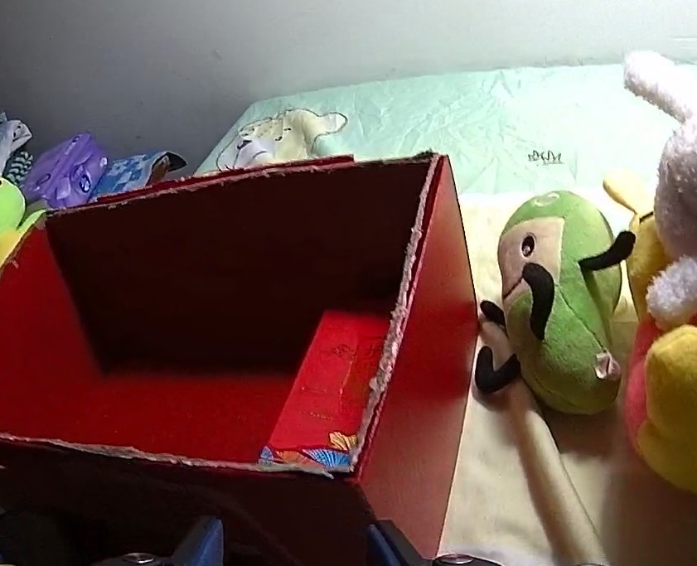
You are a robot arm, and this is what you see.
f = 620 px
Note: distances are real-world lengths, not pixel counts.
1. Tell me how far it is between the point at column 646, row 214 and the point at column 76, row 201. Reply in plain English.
The actual distance between the point at column 646, row 214 and the point at column 76, row 201 is close to 64.8 cm.
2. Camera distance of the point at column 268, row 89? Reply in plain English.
Along the camera's viewing axis, the point at column 268, row 89 is 76.9 cm out.
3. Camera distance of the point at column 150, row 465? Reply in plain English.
The estimated depth of the point at column 150, row 465 from the camera is 21.0 cm.
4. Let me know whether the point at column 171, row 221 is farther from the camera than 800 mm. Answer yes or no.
no
